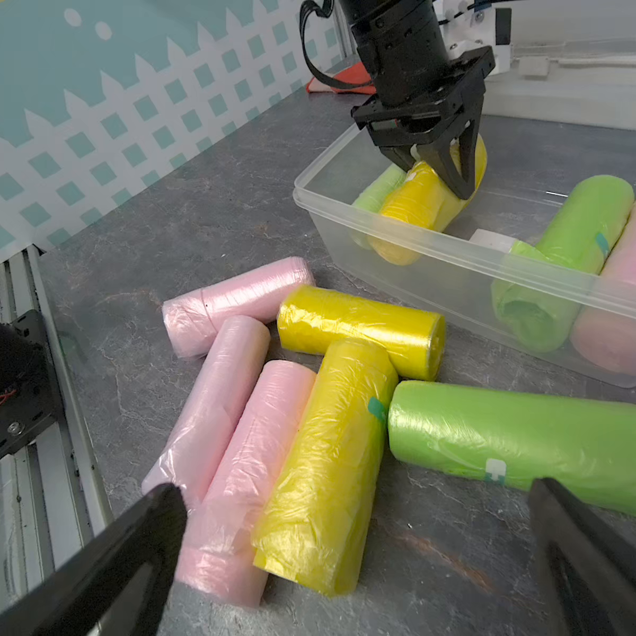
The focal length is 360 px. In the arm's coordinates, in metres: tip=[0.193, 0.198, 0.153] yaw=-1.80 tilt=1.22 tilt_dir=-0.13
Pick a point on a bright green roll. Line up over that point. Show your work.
Bright green roll: at (510, 438)
Where the gripper would land: (416, 589)
Error right in the image ≈ 0.063 m
Error up in the image ≈ 0.058 m
Image right, in the arm's axes = (cos(yaw), sin(yaw)) = (cos(-1.80), sin(-1.80)) = (-0.227, -0.974)
Image up, in the arm's axes = (-sin(yaw), cos(yaw)) = (0.974, -0.227)
Move = error right · image right + error up · image up = 0.063 · (-0.227, -0.974) + 0.058 · (0.974, -0.227) = (0.042, -0.075) m
Goal = tip + move = (0.193, 0.198) + (0.042, -0.075) = (0.235, 0.123) m
Distance to move = √(0.042² + (-0.075)²) = 0.086 m
Lined up before the move (within 0.02 m)? 0.086 ≥ 0.02, so no
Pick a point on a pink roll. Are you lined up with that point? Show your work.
Pink roll: at (249, 294)
Where the gripper would land: (416, 589)
Error right in the image ≈ -0.126 m
Error up in the image ≈ 0.200 m
Image right, in the arm's axes = (cos(yaw), sin(yaw)) = (cos(-1.80), sin(-1.80)) = (-0.227, -0.974)
Image up, in the arm's axes = (-sin(yaw), cos(yaw)) = (0.974, -0.227)
Move = error right · image right + error up · image up = -0.126 · (-0.227, -0.974) + 0.200 · (0.974, -0.227) = (0.223, 0.077) m
Goal = tip + move = (0.193, 0.198) + (0.223, 0.077) = (0.416, 0.275) m
Distance to move = √(0.223² + 0.077²) = 0.236 m
Lined up (within 0.02 m)? 0.236 ≥ 0.02, so no
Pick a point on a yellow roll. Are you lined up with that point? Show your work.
Yellow roll: at (309, 537)
Where the gripper would land: (416, 589)
Error right in the image ≈ -0.047 m
Error up in the image ≈ 0.015 m
Image right, in the arm's axes = (cos(yaw), sin(yaw)) = (cos(-1.80), sin(-1.80)) = (-0.227, -0.974)
Image up, in the arm's axes = (-sin(yaw), cos(yaw)) = (0.974, -0.227)
Move = error right · image right + error up · image up = -0.047 · (-0.227, -0.974) + 0.015 · (0.974, -0.227) = (0.025, 0.042) m
Goal = tip + move = (0.193, 0.198) + (0.025, 0.042) = (0.218, 0.240) m
Distance to move = √(0.025² + 0.042²) = 0.049 m
Lined up (within 0.02 m)? 0.049 ≥ 0.02, so no
